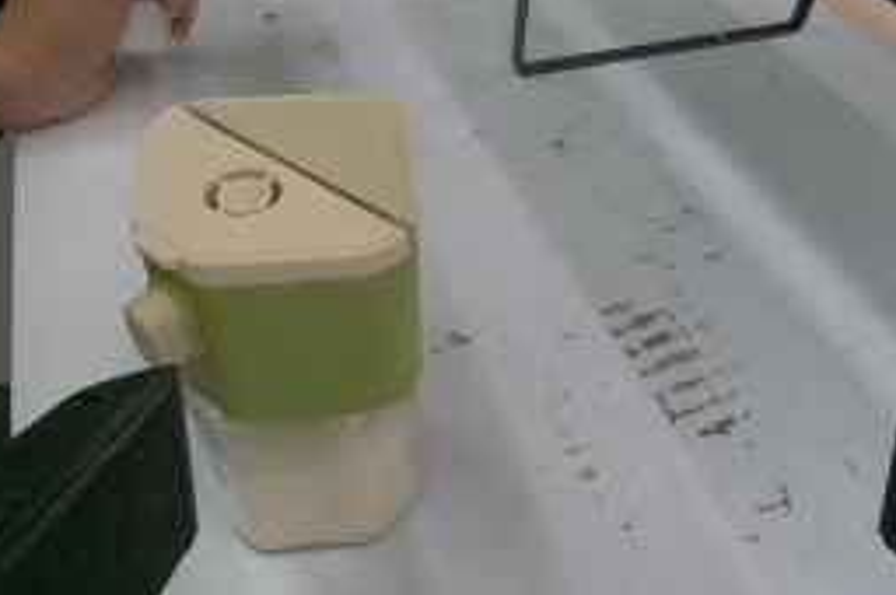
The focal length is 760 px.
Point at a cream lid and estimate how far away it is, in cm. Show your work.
Location: (246, 218)
Edges: (133, 198), (402, 183)
Span in pixels = sqrt((402 - 133)^2 + (198 - 183)^2) = 269 px
Physical span: about 5.6 cm
Depth = focal length * physical span / span in pixels = 760 * 5.6 / 269 = 15.8 cm
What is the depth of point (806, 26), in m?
0.491
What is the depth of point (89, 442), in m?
0.075
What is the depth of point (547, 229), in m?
0.349
